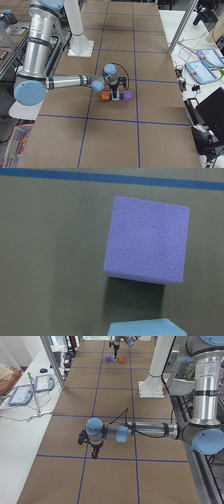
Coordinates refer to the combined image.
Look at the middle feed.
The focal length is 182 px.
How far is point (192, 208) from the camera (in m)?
0.209
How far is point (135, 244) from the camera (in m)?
0.139
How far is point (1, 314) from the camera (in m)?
0.187
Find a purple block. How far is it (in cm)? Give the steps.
Position in the image: (148, 249)
Edges: (109, 235), (186, 247)
Span in the image = √((186 - 109)² + (247 - 235)²) = 78 px
Real span ≈ 6.0 cm
Depth = focal length × real span / span in the image = 182 × 6.0 / 78 = 14.0 cm
